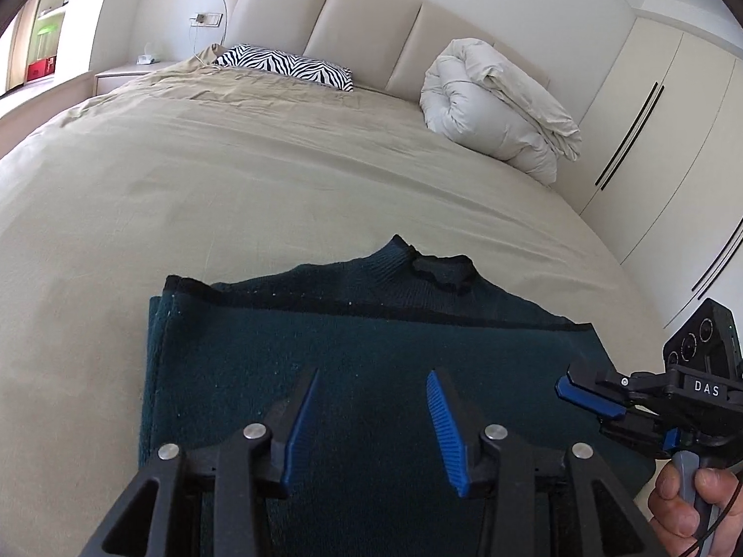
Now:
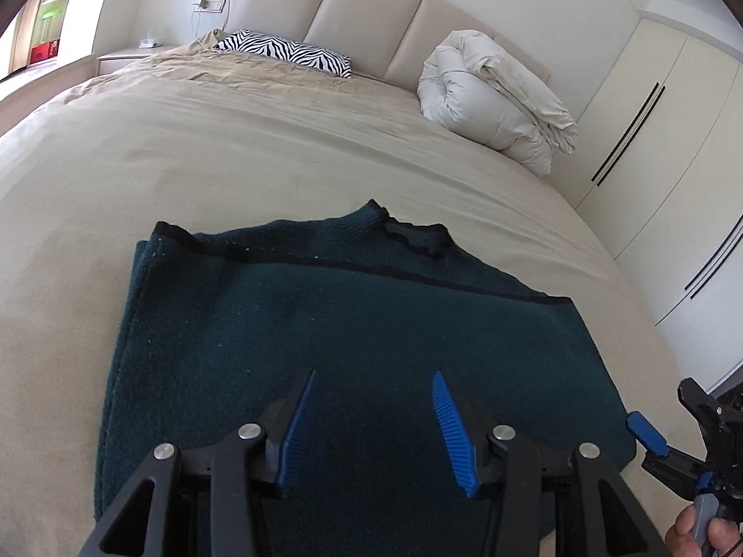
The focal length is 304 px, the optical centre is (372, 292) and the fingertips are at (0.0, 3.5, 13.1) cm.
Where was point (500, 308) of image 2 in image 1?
[525, 341]
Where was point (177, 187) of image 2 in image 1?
[187, 224]
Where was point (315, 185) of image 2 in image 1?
[331, 216]
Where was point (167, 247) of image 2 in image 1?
[182, 303]
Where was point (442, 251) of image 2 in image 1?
[467, 285]
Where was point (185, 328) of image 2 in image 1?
[214, 393]
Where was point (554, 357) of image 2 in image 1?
[577, 387]
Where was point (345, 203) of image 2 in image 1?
[363, 235]
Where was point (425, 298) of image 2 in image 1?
[456, 341]
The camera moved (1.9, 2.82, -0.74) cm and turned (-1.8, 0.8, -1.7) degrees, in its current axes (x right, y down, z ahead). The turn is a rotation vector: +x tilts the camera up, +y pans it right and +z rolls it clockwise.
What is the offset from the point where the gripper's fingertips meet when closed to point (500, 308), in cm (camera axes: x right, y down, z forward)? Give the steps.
In image 1: (525, 341)
Lens distortion: too large to triangulate
Depth ≈ 28.4 cm
Right of the camera ≈ 12.8 cm
Down from the camera ≈ 1.6 cm
From the fingertips = (right, down, depth) - fingertips = (12.8, 1.6, 28.4) - (0.0, 3.5, 13.1) = (12.8, -1.9, 15.3) cm
Would the fingertips close on that exact spot? no
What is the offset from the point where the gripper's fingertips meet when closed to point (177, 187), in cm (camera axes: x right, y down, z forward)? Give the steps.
In image 1: (187, 224)
Lens distortion: too large to triangulate
Depth ≈ 23.9 cm
Right of the camera ≈ -19.1 cm
Down from the camera ≈ -10.3 cm
From the fingertips = (right, down, depth) - fingertips = (-19.1, -10.3, 23.9) - (0.0, 3.5, 13.1) = (-19.1, -13.8, 10.8) cm
Would the fingertips close on that exact spot? no
